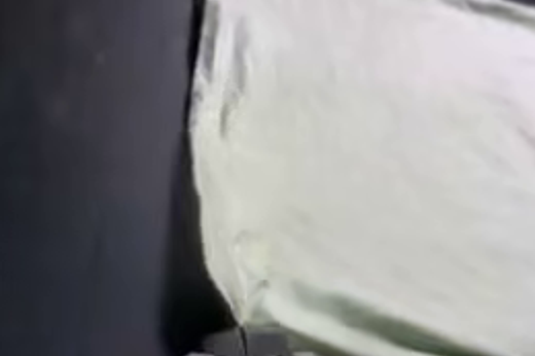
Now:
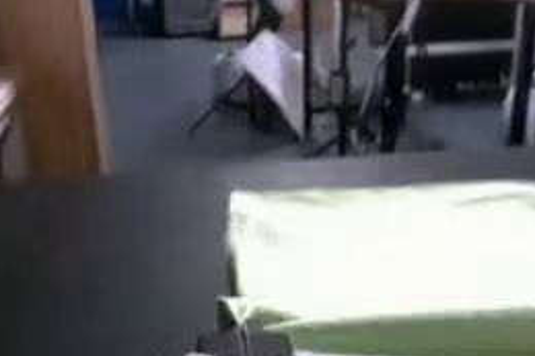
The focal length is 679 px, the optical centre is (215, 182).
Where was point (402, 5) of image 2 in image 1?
out of view
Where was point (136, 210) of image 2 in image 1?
out of view
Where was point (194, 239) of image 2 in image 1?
out of view
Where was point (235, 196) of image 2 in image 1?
out of view
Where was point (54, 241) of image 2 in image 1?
out of view
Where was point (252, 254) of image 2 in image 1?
out of view
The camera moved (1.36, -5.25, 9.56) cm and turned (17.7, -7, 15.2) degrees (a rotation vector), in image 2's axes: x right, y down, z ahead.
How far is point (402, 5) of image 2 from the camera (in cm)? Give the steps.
Same point in image 1: out of view, so can't triangulate
Depth ≈ 222.9 cm
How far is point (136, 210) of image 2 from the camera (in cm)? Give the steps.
Same point in image 1: out of view, so can't triangulate
Depth ≈ 51.8 cm
